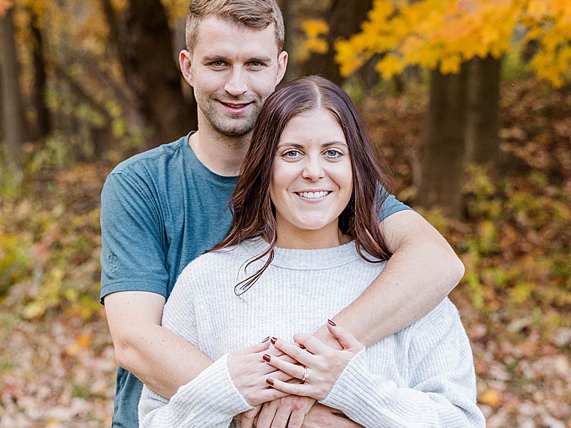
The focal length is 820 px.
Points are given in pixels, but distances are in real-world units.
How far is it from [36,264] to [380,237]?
7.05 metres

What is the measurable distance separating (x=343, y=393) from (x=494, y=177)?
8.58m

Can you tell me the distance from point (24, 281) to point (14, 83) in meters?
4.19

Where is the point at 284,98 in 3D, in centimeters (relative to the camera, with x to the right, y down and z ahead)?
(0, -28, 196)

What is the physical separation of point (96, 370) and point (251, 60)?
515 cm

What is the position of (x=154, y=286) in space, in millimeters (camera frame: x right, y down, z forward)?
(-324, 181, 2045)

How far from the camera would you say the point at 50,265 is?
8.60 m

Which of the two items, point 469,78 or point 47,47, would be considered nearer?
point 469,78

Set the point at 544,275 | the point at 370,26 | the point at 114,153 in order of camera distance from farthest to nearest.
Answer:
1. the point at 114,153
2. the point at 544,275
3. the point at 370,26

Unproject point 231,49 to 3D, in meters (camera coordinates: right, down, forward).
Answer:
(-0.14, -0.42, 2.10)

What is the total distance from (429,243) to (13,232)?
333 inches

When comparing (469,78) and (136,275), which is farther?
(469,78)

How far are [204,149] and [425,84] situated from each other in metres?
12.3

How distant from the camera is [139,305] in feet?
6.54

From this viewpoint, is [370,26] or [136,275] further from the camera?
[370,26]

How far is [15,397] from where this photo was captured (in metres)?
6.39

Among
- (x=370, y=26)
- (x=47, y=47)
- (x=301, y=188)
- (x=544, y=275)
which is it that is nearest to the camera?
(x=301, y=188)

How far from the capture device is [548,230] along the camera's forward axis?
8.80 meters

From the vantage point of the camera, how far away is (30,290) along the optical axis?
8023mm

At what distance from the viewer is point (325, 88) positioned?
197 cm

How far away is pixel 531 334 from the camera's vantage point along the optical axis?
7147 millimetres

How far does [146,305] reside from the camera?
2.00m

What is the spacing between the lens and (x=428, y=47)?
565 cm
